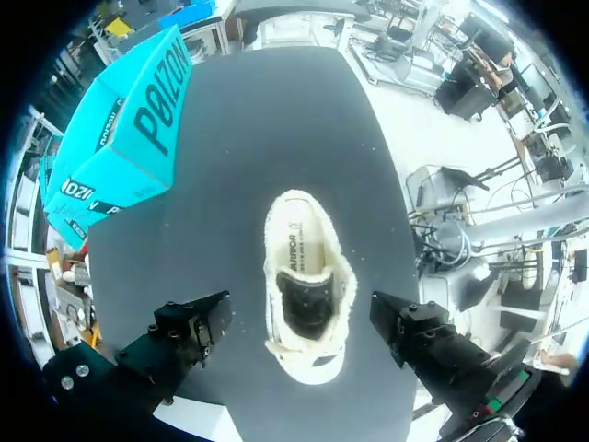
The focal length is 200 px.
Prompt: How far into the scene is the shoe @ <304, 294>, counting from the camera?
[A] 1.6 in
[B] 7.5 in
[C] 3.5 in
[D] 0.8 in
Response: B

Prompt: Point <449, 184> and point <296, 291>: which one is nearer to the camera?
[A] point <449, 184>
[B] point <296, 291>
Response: B

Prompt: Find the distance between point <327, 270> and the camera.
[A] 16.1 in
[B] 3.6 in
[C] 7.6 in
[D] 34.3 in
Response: C

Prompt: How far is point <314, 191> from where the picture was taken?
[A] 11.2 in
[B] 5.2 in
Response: A

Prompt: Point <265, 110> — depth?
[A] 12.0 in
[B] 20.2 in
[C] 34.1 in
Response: A

